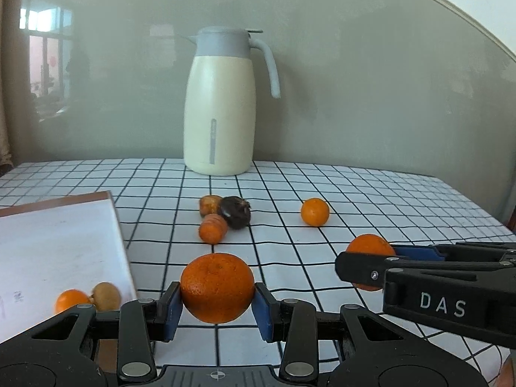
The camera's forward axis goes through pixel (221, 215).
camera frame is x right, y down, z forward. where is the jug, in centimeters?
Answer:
(0.3, -19.7, 43.2)
